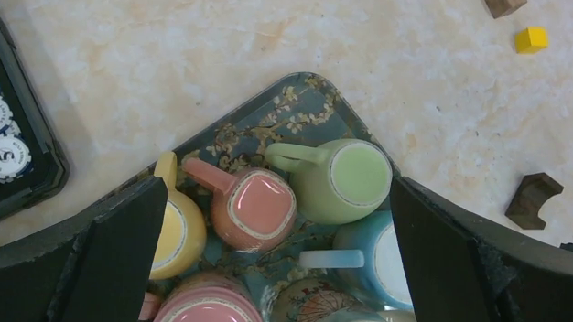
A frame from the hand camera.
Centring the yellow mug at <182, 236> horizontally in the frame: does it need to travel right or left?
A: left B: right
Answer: B
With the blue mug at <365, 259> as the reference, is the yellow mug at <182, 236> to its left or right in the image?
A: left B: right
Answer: A
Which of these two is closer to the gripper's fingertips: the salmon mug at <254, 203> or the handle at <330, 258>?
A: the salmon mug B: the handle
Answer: A
